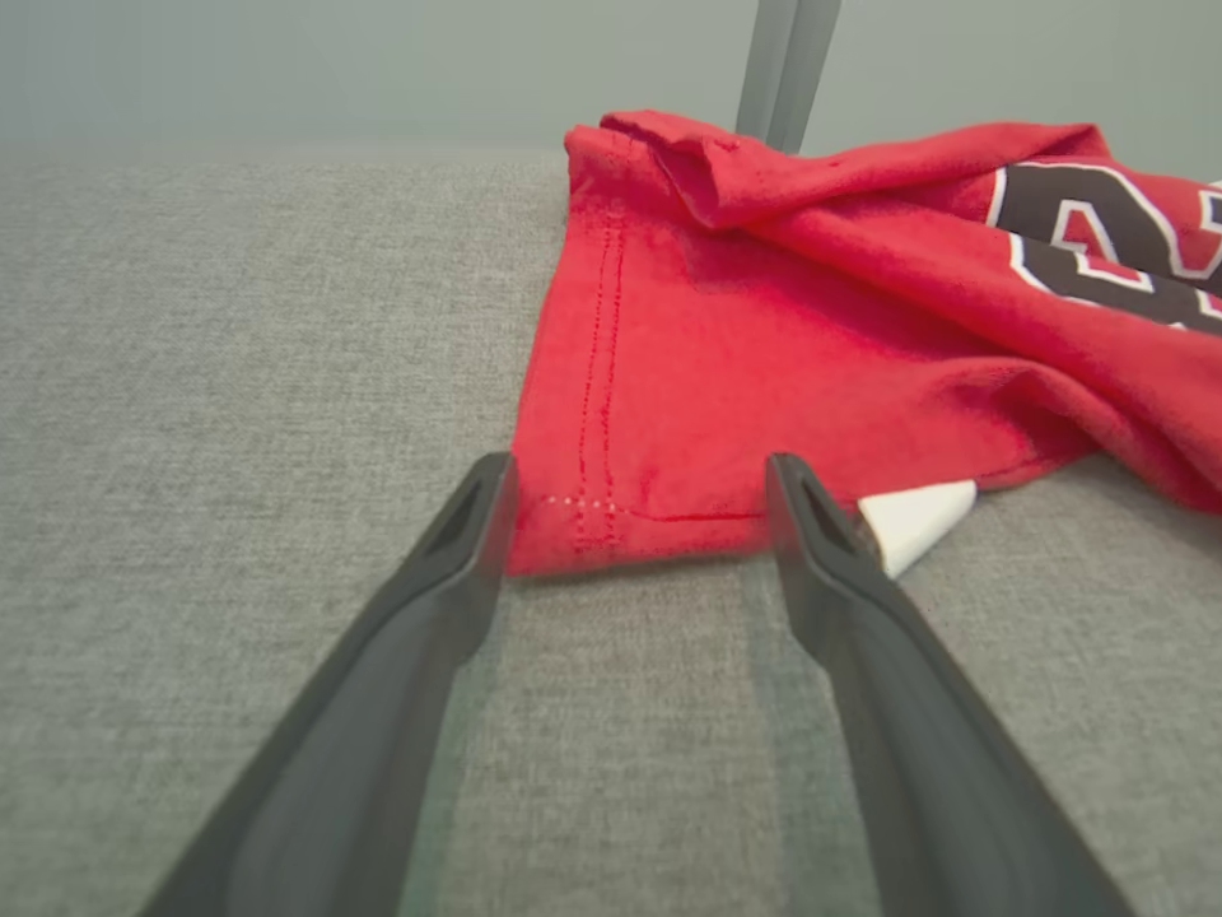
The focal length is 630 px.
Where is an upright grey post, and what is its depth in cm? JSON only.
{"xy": [782, 69], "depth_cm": 50.9}
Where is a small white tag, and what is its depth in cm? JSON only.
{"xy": [914, 522], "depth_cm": 10.4}
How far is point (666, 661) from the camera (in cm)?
9.7
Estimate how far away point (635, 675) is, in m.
0.096
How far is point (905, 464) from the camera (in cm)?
11.9
